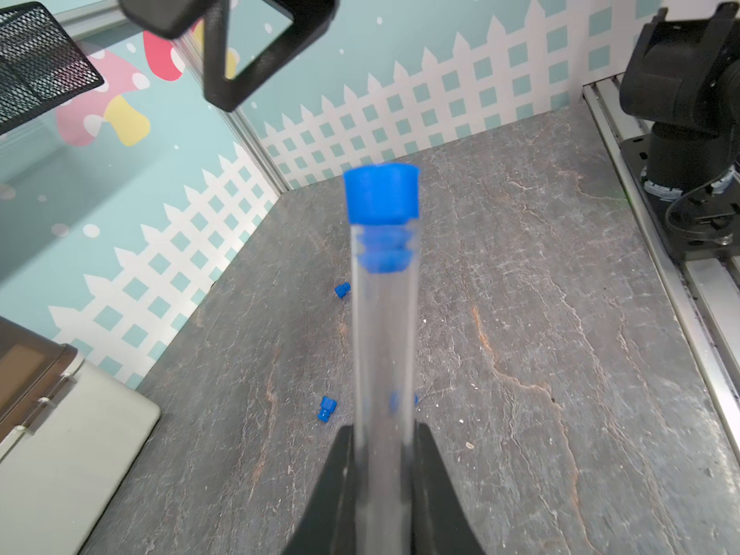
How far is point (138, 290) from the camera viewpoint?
589 mm

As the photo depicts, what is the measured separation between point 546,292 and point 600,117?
1.110ft

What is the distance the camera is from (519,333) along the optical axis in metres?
0.29

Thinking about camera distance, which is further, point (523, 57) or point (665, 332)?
point (523, 57)

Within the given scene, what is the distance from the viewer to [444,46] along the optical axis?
563 millimetres

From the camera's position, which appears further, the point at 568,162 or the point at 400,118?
the point at 400,118

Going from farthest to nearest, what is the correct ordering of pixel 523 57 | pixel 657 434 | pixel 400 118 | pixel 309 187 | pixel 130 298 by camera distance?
pixel 309 187, pixel 400 118, pixel 130 298, pixel 523 57, pixel 657 434

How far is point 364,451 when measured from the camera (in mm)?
71

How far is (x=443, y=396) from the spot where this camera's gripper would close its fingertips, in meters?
0.21

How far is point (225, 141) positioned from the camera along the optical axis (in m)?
0.78

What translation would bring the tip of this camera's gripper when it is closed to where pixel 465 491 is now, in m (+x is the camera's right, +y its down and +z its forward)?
(0.068, 0.102, 0.136)

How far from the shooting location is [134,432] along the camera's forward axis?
411 millimetres

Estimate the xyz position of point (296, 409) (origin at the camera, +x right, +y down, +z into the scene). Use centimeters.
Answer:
(-8.1, 13.7, 35.3)

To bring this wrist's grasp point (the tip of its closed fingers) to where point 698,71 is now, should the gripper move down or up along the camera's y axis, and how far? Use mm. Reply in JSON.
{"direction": "up", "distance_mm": 201}

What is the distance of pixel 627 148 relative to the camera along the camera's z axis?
1.227 ft

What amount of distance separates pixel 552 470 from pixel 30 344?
0.51m

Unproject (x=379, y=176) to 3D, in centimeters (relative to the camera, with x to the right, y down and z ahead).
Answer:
(0.2, -1.9, 6.3)

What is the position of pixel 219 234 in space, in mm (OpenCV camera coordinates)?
(-351, -97, 742)

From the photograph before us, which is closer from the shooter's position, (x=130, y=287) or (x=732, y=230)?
(x=732, y=230)

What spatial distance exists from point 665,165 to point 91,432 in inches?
26.36

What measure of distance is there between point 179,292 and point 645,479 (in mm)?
732

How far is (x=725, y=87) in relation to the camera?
0.746ft

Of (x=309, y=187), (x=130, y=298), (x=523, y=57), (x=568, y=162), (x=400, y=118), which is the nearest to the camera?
(x=568, y=162)

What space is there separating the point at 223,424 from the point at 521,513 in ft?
1.09

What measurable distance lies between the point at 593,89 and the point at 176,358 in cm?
84.3

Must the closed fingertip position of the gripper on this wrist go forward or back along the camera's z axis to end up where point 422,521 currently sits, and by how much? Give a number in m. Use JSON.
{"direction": "back", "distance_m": 0.042}

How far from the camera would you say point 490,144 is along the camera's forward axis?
55.2 cm
